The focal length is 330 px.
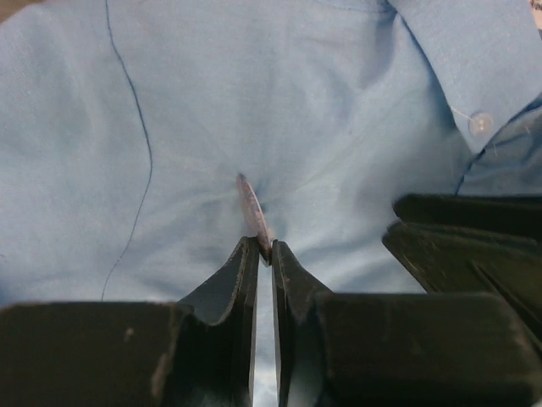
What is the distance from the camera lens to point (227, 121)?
0.467 ft

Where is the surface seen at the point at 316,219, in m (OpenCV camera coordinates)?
(0.023, 0.007, 0.171)

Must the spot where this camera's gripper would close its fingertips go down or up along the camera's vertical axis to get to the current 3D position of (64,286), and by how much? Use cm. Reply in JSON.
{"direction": "down", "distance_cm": 2.2}

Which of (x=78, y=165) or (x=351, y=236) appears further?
(x=351, y=236)

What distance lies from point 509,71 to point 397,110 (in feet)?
0.154

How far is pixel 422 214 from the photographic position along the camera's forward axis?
17.0 centimetres

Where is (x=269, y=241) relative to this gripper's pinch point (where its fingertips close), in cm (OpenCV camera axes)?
(0.2, -0.1, 0.8)

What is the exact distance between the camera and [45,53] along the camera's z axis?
12.4 centimetres

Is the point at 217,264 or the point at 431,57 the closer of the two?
the point at 431,57

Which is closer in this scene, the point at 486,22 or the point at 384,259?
the point at 486,22

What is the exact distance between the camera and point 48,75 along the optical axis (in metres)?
0.127

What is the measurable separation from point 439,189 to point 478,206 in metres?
0.026

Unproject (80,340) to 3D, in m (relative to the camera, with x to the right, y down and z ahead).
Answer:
(-0.018, 0.013, 0.031)

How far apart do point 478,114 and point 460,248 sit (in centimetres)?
6.2

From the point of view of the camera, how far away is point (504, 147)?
0.557ft

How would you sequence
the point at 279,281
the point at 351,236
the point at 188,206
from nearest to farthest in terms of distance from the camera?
the point at 279,281 < the point at 188,206 < the point at 351,236

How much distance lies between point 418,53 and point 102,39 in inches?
5.03

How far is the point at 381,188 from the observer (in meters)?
0.171

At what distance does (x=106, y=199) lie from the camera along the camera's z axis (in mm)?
150

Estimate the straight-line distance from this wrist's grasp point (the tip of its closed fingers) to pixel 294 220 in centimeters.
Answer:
2.7

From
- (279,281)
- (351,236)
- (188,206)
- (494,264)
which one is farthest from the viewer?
(351,236)

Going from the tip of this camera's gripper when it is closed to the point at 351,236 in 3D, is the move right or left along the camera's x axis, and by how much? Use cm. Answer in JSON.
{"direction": "right", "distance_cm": 4.6}

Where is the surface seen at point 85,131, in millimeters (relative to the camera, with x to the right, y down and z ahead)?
(-78, -31, 139)

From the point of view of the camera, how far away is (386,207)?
0.175 metres

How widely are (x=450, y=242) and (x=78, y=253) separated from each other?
16.8 centimetres

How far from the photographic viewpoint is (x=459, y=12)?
13.1cm

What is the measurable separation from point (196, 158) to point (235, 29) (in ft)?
0.181
